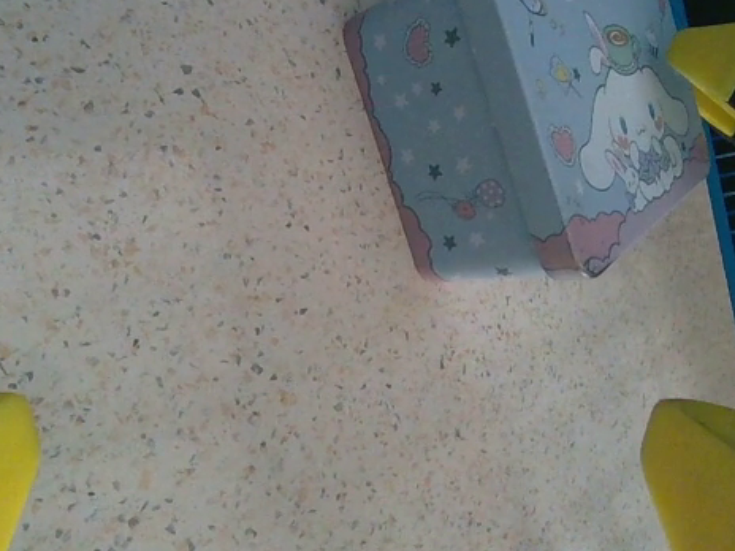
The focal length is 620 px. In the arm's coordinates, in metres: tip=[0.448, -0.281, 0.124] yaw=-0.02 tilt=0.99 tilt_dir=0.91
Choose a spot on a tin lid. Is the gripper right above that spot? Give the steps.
Tin lid: pixel (567, 13)
Where the gripper would land: (76, 397)
Error right in the image ≈ 0.145 m
Error up in the image ≈ 0.145 m
Image right, in the arm's axes = (cos(yaw), sin(yaw)) = (cos(-0.02), sin(-0.02)) = (1.000, -0.020)
Image up, in the arm's axes = (-sin(yaw), cos(yaw)) = (0.020, 1.000)
Move = error right × image right + error up × image up = 0.145 × (1.000, -0.020) + 0.145 × (0.020, 1.000) = (0.148, 0.142) m
New position = tip + move = (0.448, -0.281) + (0.148, 0.142) = (0.596, -0.139) m
Distance to move = √(0.148² + 0.142²) = 0.205 m
Lined up (within 0.02 m)? 0.205 ≥ 0.02, so no
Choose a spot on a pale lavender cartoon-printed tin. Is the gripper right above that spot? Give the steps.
Pale lavender cartoon-printed tin: pixel (536, 119)
Where the gripper would land: (76, 397)
Error right in the image ≈ 0.120 m
Error up in the image ≈ 0.094 m
Image right, in the arm's axes = (cos(yaw), sin(yaw)) = (cos(-0.02), sin(-0.02)) = (1.000, -0.020)
Image up, in the arm's axes = (-sin(yaw), cos(yaw)) = (0.020, 1.000)
Move = error right × image right + error up × image up = 0.120 × (1.000, -0.020) + 0.094 × (0.020, 1.000) = (0.122, 0.092) m
New position = tip + move = (0.448, -0.281) + (0.122, 0.092) = (0.570, -0.189) m
Distance to move = √(0.122² + 0.092²) = 0.153 m
Lined up (within 0.02 m)? 0.153 ≥ 0.02, so no
